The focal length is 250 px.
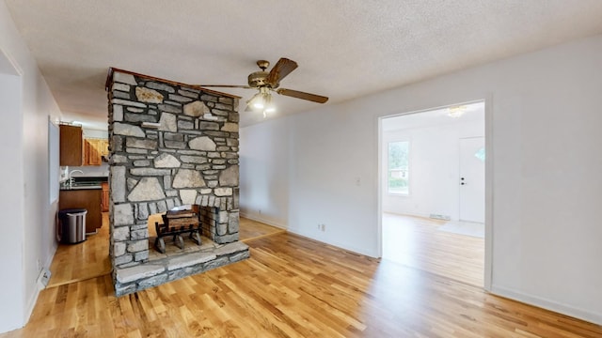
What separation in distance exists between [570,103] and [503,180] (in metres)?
0.85

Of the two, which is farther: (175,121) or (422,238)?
(422,238)

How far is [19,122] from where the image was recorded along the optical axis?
6.72 feet

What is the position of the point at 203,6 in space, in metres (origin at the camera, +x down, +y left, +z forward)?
(-1.11, 0.66, 1.70)

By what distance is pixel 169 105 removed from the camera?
316 cm

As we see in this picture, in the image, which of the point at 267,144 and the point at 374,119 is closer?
the point at 374,119

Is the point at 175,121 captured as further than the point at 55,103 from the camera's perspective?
No

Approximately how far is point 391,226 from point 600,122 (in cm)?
393

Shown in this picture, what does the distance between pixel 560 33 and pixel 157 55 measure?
3584mm

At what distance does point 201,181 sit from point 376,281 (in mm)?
2572

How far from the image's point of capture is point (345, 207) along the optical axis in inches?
164

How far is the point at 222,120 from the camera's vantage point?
3.63 m

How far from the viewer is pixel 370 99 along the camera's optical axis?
375 cm

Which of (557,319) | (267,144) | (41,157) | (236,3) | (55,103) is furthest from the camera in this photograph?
(267,144)

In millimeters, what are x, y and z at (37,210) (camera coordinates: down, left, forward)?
(449, 2829, 2678)

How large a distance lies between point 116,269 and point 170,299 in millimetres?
800

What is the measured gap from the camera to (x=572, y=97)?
88.4 inches

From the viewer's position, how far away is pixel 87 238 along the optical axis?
15.1ft

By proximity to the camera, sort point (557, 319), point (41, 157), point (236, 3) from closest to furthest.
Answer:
point (236, 3) < point (557, 319) < point (41, 157)

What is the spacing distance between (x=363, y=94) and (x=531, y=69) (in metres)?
1.84

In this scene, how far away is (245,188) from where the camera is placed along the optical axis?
6.54m

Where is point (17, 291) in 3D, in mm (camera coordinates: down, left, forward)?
(994, 2295, 2021)

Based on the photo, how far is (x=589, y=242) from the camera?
7.18ft
